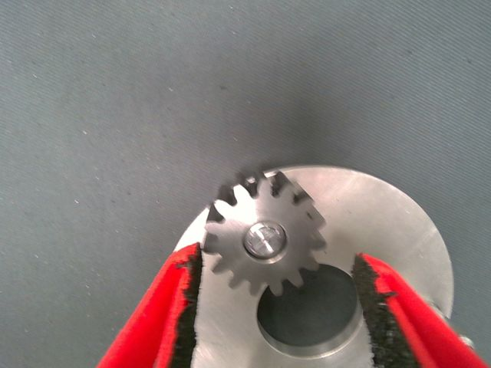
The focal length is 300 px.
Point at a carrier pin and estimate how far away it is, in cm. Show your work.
Position in the image: (265, 238)
Edges: (244, 237), (285, 244)
Size in the image = √((285 - 244)² + (244 - 237)²) = 42 px
True size ≈ 1.3 cm
Depth = focal length × true size / size in the image = 300 × 1.3 / 42 = 9.3 cm
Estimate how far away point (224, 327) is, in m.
0.136
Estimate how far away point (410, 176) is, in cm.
13.1
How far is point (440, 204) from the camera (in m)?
0.134
